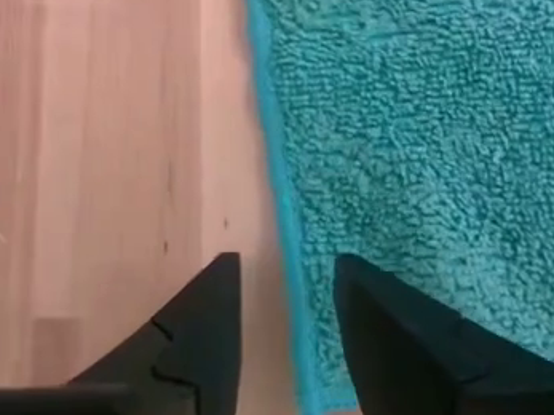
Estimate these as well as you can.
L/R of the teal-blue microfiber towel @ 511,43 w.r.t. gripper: right
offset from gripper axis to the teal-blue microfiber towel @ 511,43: right by 5.4 centimeters, up by 4.3 centimeters
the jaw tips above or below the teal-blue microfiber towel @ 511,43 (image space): below
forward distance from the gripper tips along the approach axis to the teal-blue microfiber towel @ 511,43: 3.6 centimeters
